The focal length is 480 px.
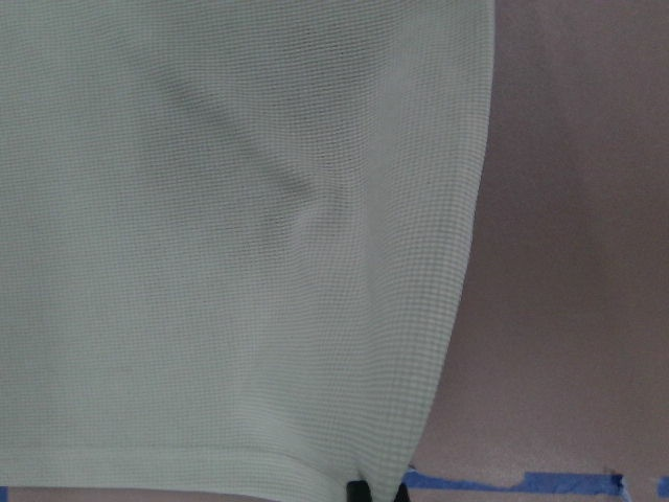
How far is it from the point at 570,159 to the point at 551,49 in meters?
0.051

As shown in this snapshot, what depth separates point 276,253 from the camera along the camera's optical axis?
231 millimetres

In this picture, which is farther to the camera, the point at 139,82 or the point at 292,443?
the point at 139,82

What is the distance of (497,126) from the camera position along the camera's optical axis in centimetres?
22.6

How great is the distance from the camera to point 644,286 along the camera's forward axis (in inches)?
8.74

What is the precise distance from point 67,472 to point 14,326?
79 mm

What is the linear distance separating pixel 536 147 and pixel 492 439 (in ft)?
0.458

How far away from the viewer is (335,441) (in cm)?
17.5

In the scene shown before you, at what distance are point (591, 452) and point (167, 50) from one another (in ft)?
0.909

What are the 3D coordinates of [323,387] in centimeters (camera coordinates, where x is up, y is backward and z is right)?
(-5.5, -19.4, -0.5)

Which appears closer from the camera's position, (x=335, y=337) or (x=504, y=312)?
(x=335, y=337)

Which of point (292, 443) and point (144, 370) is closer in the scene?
point (292, 443)

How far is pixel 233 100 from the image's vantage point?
0.750 ft

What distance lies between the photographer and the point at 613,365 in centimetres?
22.5

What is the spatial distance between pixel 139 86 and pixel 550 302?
223mm

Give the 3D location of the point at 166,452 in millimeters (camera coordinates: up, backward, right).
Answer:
(-100, -238, -83)

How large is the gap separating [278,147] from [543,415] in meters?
0.178

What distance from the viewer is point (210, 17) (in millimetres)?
229

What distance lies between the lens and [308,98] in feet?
0.740

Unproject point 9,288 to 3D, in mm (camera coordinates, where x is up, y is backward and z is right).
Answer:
(-20, -247, -167)

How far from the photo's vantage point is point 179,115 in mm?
234
